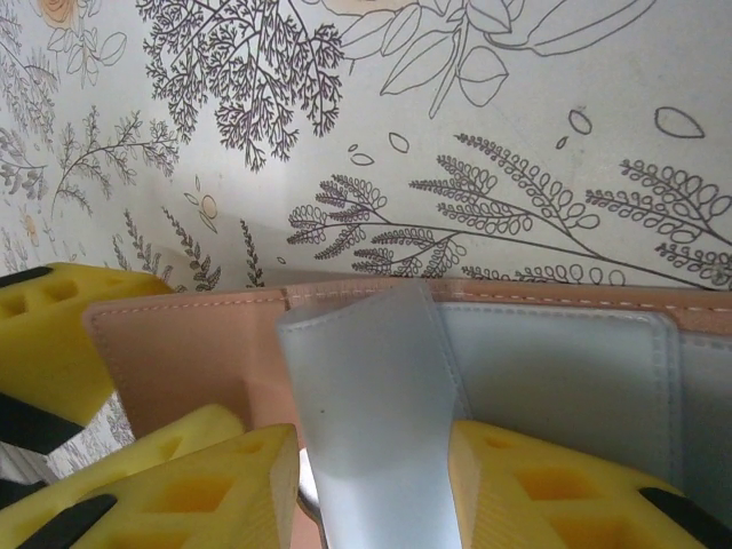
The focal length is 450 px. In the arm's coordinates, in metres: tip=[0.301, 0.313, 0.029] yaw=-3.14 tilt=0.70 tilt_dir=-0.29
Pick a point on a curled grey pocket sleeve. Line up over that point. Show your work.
Curled grey pocket sleeve: at (366, 389)
Where the gripper would land: (375, 444)
Gap right in the picture: about -0.002 m
Gap up in the picture: about 0.012 m
Picture right, in the arm's axes = (cos(yaw), sin(yaw)) = (cos(-3.14), sin(-3.14)) = (-1.000, -0.002)
Picture up, in the arm's axes = (-sin(yaw), cos(yaw)) = (0.002, -1.000)
Move = gap right * picture right + gap up * picture up = -0.002 * (-1.000, -0.002) + 0.012 * (0.002, -1.000) = (0.002, -0.012) m
Target = tip + move = (0.301, 0.313) + (0.002, -0.012) = (0.303, 0.301) m
Length of the move = sqrt(0.002^2 + (-0.012)^2) = 0.012 m
Already lined up (within 0.02 m)? 0.012 < 0.02, so yes
